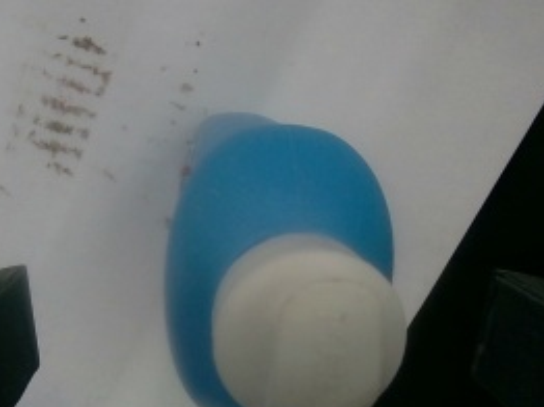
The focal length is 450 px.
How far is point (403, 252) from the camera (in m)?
0.271
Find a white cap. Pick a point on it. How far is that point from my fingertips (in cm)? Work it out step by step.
Where the fingertips would meet: at (246, 279), depth ~ 11.4 cm
White cap: at (310, 324), depth ~ 6.7 cm
Ahead = object depth - fingertip depth = 6.7 - 11.4 = -4.7 cm
Right of the fingertips ~ 0.6 cm
Down from the fingertips ~ 0.4 cm
Distance = sqrt(ahead**2 + right**2 + down**2) = sqrt((-4.7)**2 + 0.6**2 + 0.4**2) = 4.8 cm
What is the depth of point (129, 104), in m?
0.243
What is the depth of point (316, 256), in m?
0.071
